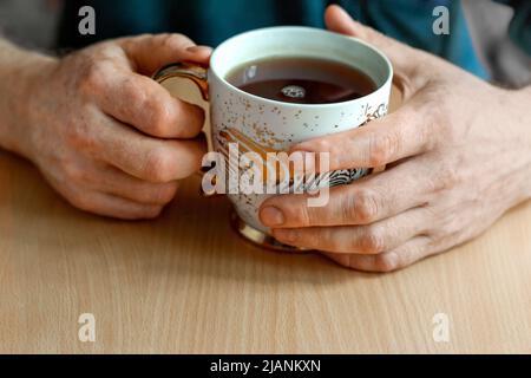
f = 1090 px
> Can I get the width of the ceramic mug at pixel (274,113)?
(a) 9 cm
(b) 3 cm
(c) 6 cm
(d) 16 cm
(a)
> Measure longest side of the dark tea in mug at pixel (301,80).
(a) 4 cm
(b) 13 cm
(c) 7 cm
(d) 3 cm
(c)
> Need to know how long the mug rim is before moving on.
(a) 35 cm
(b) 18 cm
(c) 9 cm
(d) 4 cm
(c)
